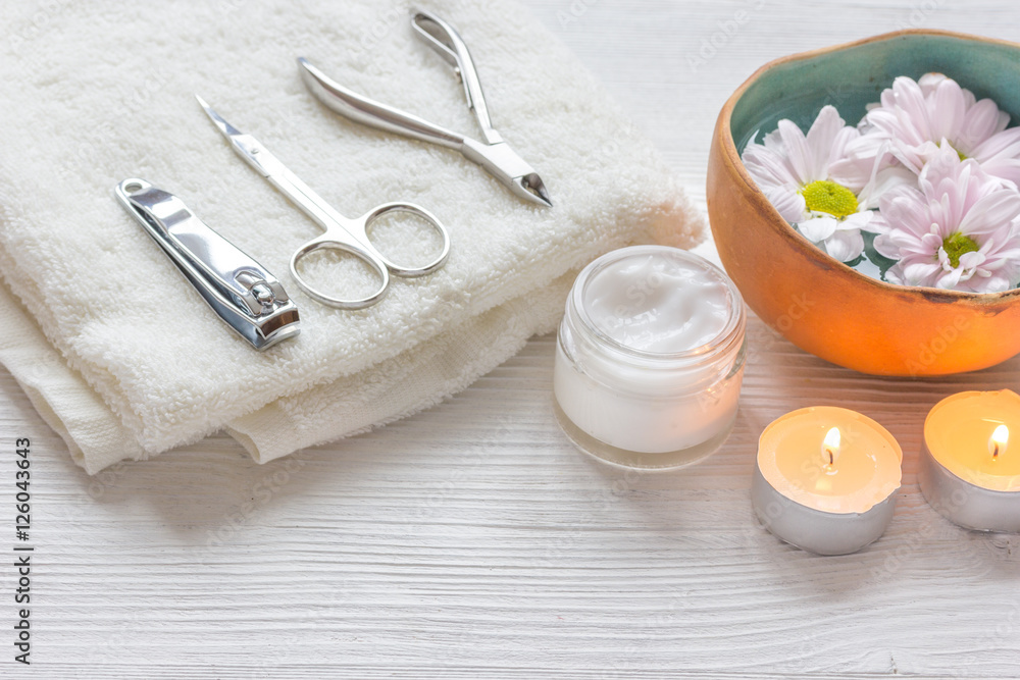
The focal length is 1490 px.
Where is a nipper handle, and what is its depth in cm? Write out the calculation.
Location: (373, 110)
Edges: (302, 77), (459, 149)
Span in pixels = sqrt((459 - 302)^2 + (149 - 77)^2) = 173 px
True span: about 5.2 cm
Depth = focal length * true span / span in pixels = 1490 * 5.2 / 173 = 44.8 cm
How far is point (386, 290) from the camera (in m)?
0.412
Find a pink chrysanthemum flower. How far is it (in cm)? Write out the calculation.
Location: (817, 186)
Edges: (772, 133), (862, 251)
Span in pixels = sqrt((862 - 772)^2 + (251 - 133)^2) = 148 px
True span: about 4.3 cm
Depth = focal length * true span / span in pixels = 1490 * 4.3 / 148 = 43.3 cm
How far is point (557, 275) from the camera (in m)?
0.438
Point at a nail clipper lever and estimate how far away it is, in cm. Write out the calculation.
Location: (214, 266)
Edges: (124, 180), (294, 335)
Span in pixels = sqrt((294 - 124)^2 + (335 - 180)^2) = 230 px
True span: about 6.2 cm
Depth = focal length * true span / span in pixels = 1490 * 6.2 / 230 = 40.2 cm
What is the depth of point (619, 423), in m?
0.405
